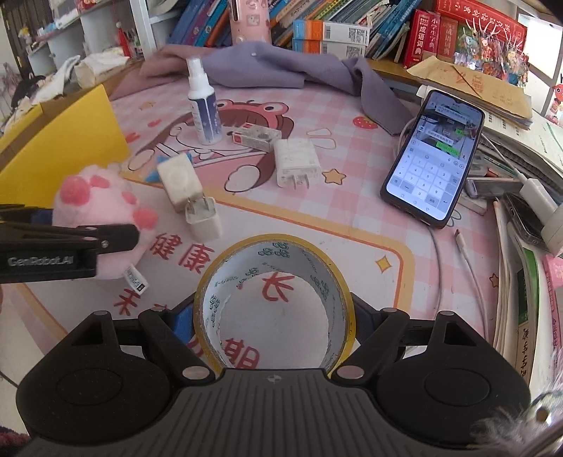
Between the point at 261,128 and the point at 439,53, the more distant from the lens is the point at 439,53.
The straight-line distance between the point at 374,336 and the point at 261,128 is 288 millimeters.
The image puts the point at 441,150 at a depth of 220 millimeters.
In camera coordinates, the point at 374,336 has a depth of 73 millimeters.
Between the point at 199,251 and the point at 135,102, the one closer to the camera is the point at 199,251.
The point at 221,268 is at a depth of 128 millimeters.
